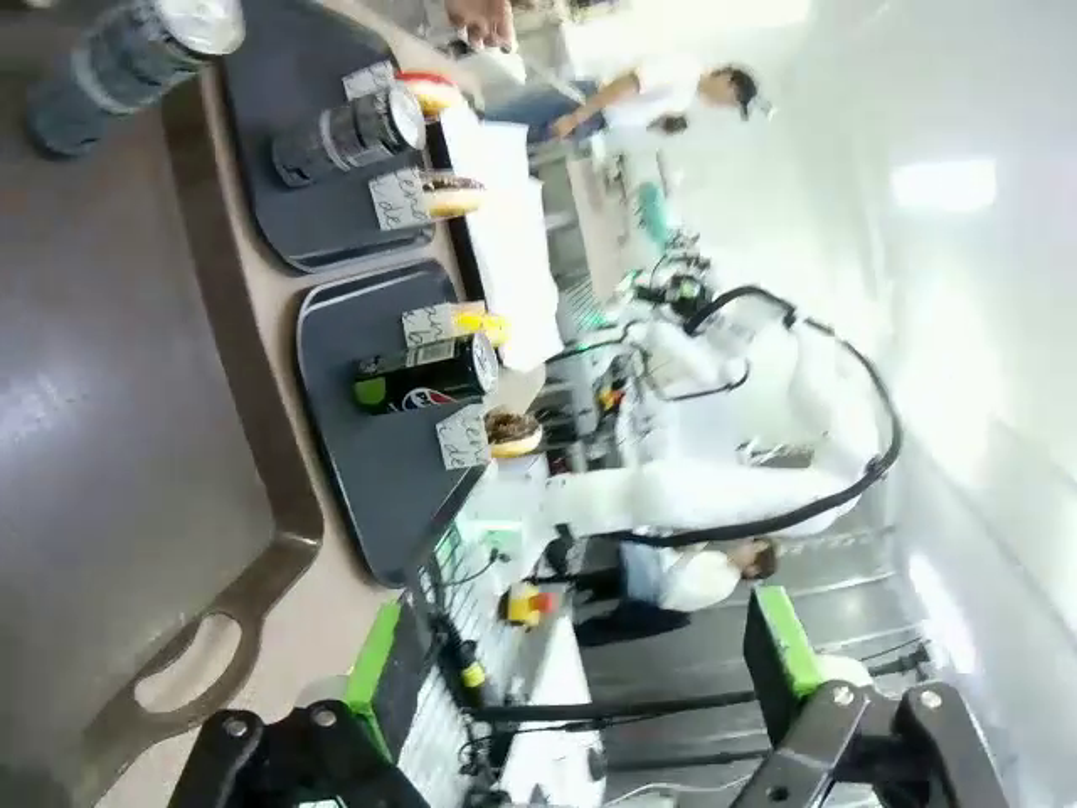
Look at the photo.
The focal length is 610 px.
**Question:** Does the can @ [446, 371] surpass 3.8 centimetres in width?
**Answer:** yes

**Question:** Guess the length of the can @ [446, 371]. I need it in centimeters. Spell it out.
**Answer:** twelve centimetres

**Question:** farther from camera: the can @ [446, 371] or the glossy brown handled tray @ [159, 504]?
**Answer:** the can

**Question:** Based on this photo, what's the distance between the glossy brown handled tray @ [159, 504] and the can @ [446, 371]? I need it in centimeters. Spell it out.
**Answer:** twenty-five centimetres

